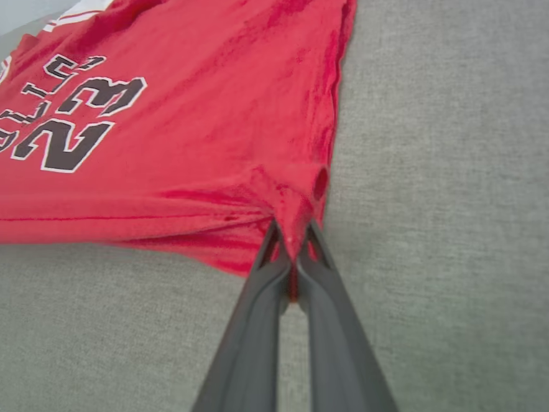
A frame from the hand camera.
[request] What's the distance to the surface at (363, 107) from the camera position?
[reply] 17.0 centimetres.
[request] How far away does the surface at (90, 193) sit from the point where this was shot?
[reply] 18.9 centimetres.
[request] the surface at (441, 35) vs the surface at (17, 267), which is further away
[reply] The surface at (17, 267).
[request] I want to know how far the surface at (41, 165) is from the camera.
[reply] 22.3 centimetres.
[request] From this vantage point, how far off is the surface at (493, 223)?
[reply] 12.6 centimetres.
[request] Estimate how far the surface at (363, 107) lies from the surface at (493, 223) in the physical scene.
[reply] 8.9 centimetres.
[request] How far does the camera sit from the surface at (539, 151)?
[reply] 13.1 centimetres.
